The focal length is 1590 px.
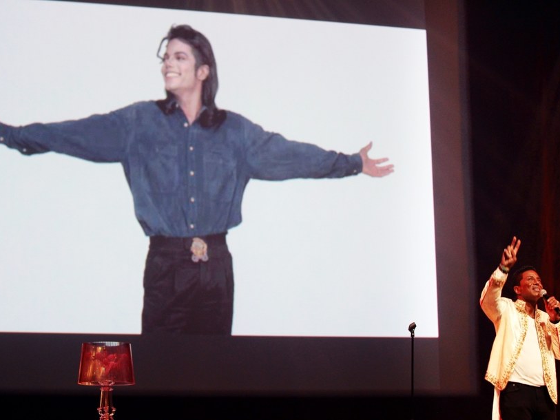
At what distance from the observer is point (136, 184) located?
10.3m

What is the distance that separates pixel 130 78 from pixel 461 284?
2.64 m

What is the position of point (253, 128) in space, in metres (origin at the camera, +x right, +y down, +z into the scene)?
(-0.18, -0.54, 10.61)

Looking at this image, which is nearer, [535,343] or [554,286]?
[535,343]

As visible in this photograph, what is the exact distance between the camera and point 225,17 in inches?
424

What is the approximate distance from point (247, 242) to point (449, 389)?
1689 millimetres

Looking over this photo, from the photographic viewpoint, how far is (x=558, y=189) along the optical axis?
11448 mm

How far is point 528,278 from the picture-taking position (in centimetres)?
889

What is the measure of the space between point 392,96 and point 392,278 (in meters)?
1.30

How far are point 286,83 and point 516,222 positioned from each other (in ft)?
6.51

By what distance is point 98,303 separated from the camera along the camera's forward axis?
32.6 feet

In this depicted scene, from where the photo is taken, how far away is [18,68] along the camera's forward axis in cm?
1018

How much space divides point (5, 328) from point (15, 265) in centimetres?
39

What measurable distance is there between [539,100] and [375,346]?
2419 mm

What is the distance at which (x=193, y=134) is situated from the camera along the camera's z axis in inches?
411

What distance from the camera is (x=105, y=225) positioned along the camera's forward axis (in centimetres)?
1009

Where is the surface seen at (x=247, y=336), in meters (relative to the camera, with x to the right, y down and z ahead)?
(-0.21, 0.81, 10.23)

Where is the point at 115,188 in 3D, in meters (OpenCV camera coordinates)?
(-1.06, -0.14, 10.20)

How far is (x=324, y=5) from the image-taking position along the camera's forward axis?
11.1 metres

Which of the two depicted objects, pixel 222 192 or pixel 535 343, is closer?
pixel 535 343
